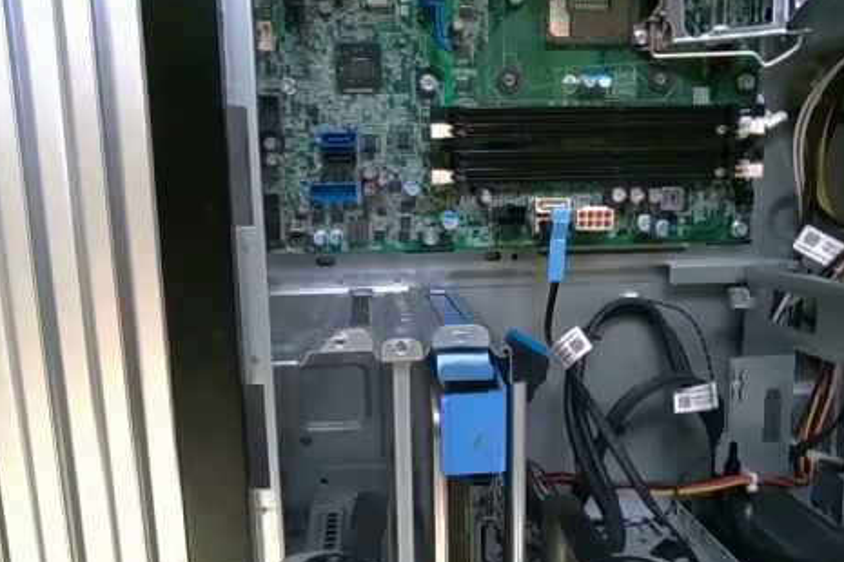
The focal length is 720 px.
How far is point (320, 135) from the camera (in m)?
0.341
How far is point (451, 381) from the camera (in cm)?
22.5
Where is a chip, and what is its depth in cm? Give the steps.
Pixel: (356, 58)
Edges: (359, 44), (359, 93)
Apparent size = 93 - 44 = 49 px
True size ~ 2.2 cm
Depth = focal length * true size / apparent size = 720 * 2.2 / 49 = 32.3 cm
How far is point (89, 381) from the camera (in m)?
0.370
